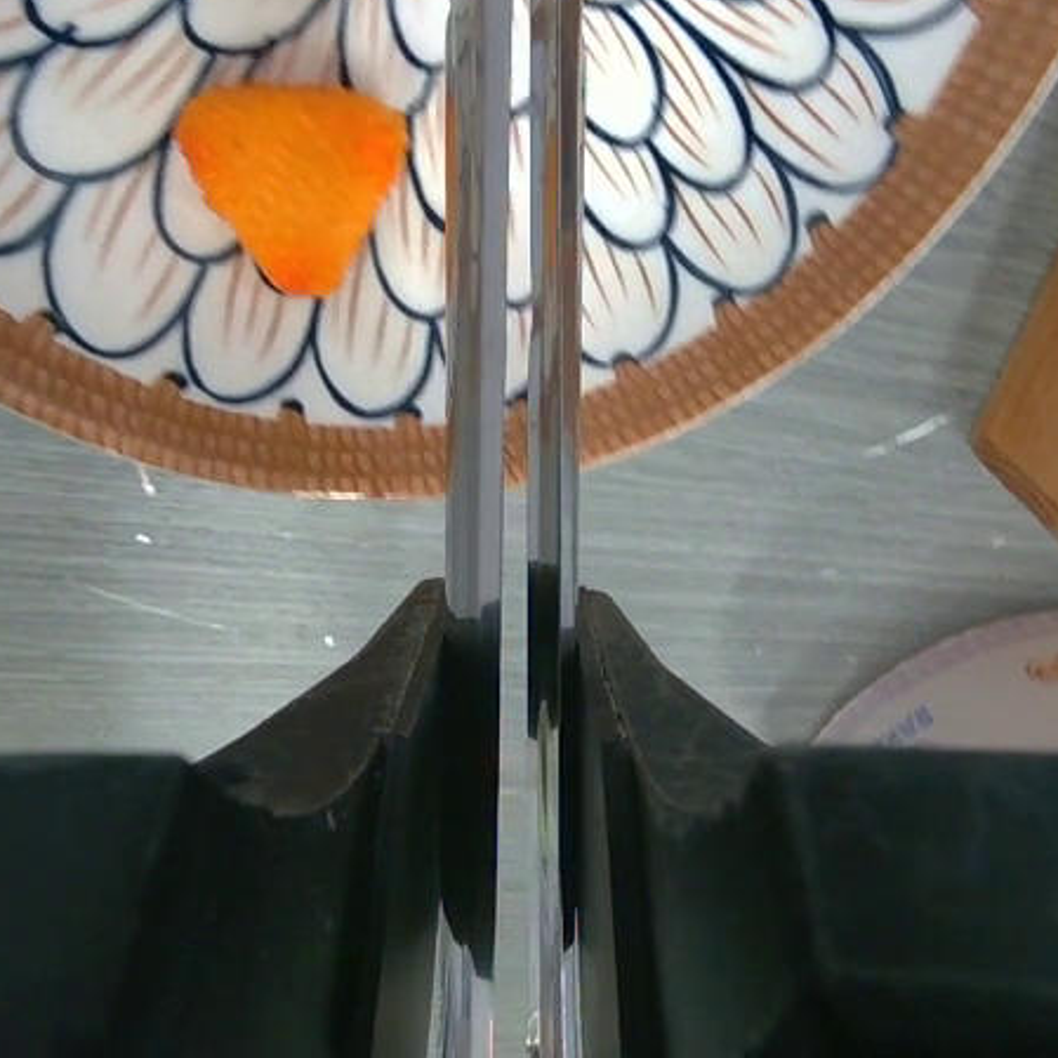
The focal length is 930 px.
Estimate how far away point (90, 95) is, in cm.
14.3
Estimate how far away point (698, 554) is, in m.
0.252
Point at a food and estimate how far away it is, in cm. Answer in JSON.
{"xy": [295, 163], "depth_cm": 14.3}
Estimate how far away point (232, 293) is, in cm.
16.2
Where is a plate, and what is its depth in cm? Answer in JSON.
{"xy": [809, 90], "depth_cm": 16.0}
